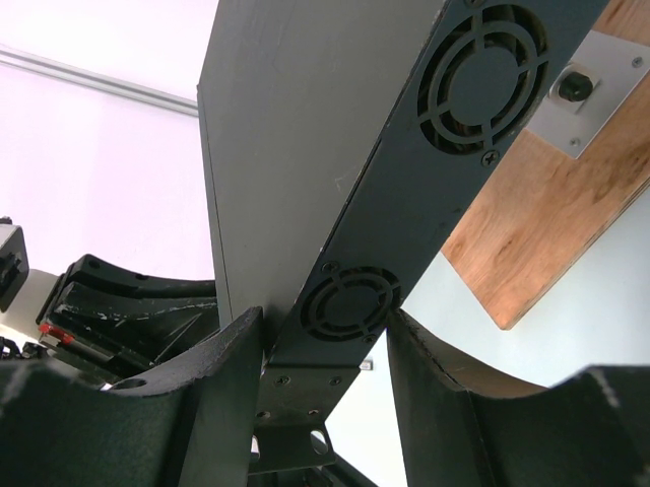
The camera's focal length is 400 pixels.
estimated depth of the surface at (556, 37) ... 3.8 in
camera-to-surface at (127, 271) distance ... 11.6 in
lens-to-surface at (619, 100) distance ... 13.1 in
